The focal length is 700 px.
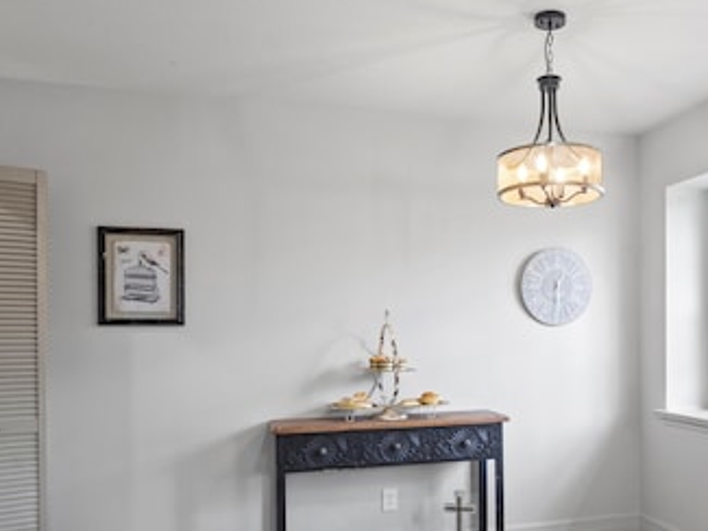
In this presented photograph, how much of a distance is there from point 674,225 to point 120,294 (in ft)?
10.4

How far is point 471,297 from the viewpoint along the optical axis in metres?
4.19

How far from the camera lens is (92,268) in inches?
155

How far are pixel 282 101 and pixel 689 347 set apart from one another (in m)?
2.82

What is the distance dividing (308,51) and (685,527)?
3294 mm

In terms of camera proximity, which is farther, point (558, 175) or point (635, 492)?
point (635, 492)

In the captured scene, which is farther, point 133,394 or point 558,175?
point 133,394

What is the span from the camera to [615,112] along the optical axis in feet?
12.9

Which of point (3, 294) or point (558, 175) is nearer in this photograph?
point (558, 175)

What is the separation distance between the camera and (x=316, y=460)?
366 centimetres

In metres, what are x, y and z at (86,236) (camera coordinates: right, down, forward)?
(-1.34, -0.13, 3.96)

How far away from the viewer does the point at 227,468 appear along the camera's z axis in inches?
154

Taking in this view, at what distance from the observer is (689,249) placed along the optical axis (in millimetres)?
4063

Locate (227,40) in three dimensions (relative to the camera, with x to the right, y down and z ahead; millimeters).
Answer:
(-514, -963, 3298)

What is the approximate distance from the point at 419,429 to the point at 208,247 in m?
1.52

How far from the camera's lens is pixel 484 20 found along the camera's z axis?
2.87 m

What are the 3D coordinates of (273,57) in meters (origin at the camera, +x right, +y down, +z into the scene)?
(-0.34, -0.95, 3.47)

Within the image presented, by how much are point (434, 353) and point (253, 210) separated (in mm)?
1302

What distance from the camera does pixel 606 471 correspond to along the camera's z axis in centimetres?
420

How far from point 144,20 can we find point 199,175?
105 cm

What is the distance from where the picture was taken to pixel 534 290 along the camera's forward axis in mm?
4216
